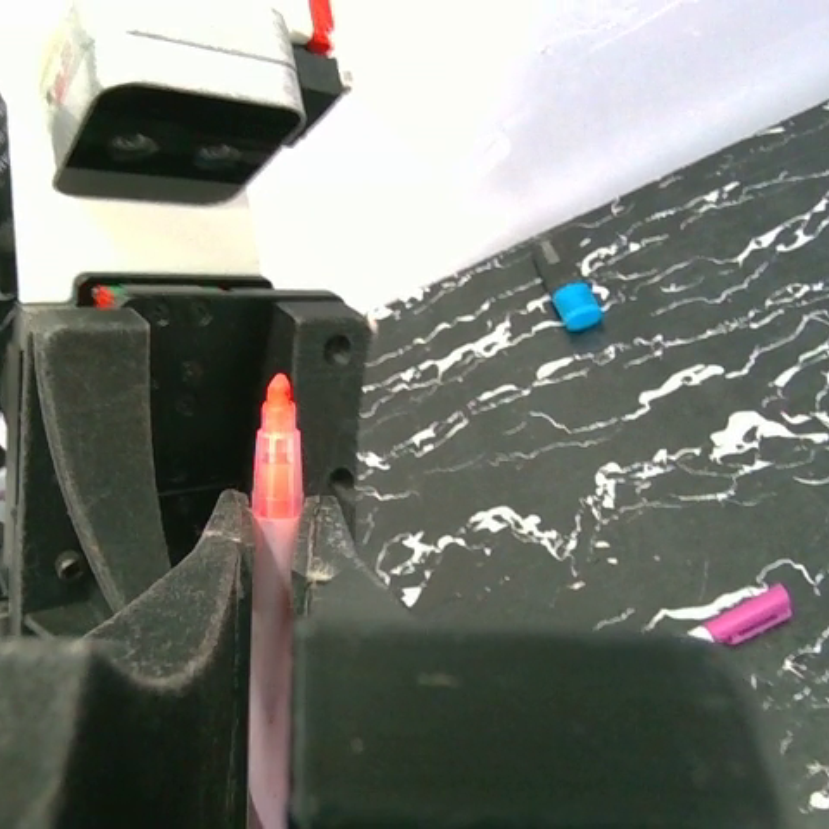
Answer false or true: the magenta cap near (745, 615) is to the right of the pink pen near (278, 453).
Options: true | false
true

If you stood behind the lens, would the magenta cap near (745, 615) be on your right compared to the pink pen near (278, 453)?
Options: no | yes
yes

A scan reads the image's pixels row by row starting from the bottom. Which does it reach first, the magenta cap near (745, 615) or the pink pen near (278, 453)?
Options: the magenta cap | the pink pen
the magenta cap

